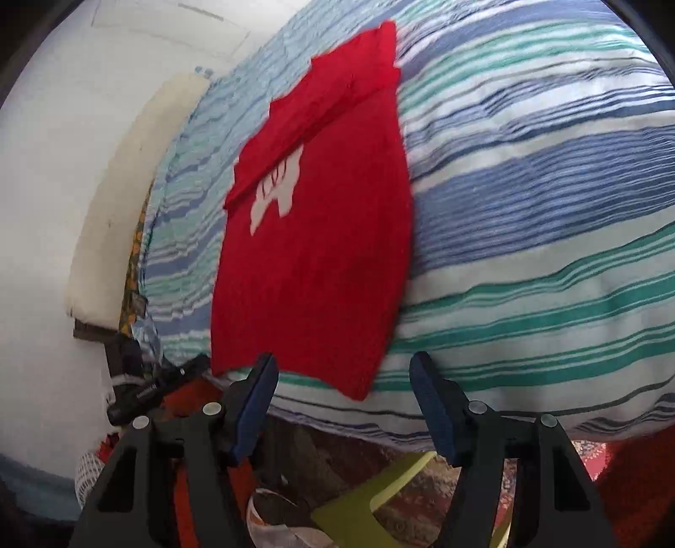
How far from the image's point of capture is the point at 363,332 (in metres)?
0.137

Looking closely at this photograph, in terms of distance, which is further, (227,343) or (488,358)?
(227,343)

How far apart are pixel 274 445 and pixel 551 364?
4.018 ft

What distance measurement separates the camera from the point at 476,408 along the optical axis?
0.228 feet

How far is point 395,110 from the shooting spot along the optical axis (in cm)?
14.8

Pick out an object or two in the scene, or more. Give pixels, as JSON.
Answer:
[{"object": "yellow-green stool", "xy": [352, 515]}]

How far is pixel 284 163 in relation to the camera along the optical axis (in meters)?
0.259

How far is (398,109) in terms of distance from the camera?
0.147m

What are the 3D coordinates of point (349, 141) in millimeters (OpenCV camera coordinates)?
(7, -115, 179)

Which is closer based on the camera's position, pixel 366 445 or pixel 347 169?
pixel 347 169

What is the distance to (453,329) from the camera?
9.9 cm

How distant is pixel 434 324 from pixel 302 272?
0.107 meters

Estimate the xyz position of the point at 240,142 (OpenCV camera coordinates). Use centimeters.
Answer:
(-23.5, -34.4, 50.7)

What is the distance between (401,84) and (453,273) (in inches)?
6.24

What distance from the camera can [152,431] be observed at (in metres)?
0.057

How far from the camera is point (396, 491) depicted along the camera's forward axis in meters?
0.305

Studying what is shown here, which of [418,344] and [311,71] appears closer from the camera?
[418,344]

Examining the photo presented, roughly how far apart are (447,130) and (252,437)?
17.1 centimetres
